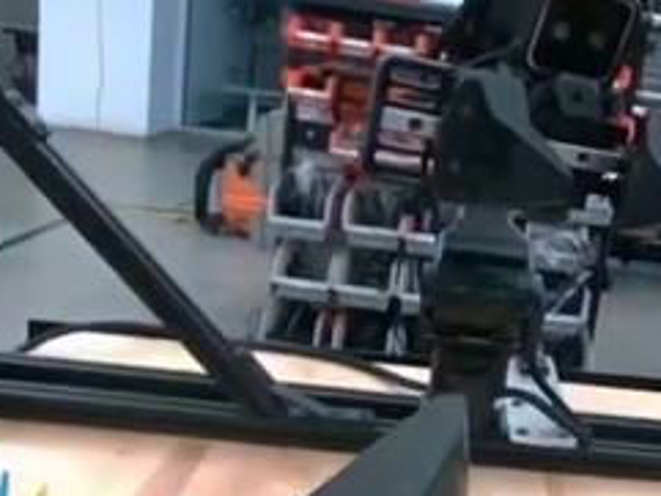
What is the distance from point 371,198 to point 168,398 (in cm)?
164.5

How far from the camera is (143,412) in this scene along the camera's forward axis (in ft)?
2.12

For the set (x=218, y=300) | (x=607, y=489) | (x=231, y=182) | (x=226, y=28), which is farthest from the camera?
(x=226, y=28)

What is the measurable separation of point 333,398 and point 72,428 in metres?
0.18

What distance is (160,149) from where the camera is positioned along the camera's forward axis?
554.0 cm

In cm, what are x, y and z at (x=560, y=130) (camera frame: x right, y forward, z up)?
(11.0, 41.3, 5.7)

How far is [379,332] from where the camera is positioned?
2.29 metres

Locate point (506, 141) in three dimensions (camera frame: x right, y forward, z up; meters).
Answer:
(0.074, 0.368, 0.045)

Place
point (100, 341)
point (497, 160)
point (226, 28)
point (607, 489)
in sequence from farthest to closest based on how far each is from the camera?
point (226, 28), point (100, 341), point (607, 489), point (497, 160)

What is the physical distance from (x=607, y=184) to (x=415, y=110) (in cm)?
10.4

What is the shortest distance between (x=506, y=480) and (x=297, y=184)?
175.6 cm

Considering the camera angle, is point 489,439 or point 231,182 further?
point 231,182

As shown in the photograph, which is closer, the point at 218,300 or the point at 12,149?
the point at 12,149

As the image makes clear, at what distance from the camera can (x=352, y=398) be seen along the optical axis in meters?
0.68

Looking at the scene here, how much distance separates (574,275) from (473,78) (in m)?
1.92

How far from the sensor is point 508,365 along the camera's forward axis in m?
0.63

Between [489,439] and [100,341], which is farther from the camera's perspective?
[100,341]

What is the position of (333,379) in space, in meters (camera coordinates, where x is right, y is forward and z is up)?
(0.005, 0.738, -0.108)

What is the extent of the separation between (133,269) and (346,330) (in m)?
1.70

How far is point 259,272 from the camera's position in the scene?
355.3cm

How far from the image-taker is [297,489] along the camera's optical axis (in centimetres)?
57.5

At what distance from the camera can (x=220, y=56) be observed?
5.38 m

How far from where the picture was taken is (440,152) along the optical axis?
391mm
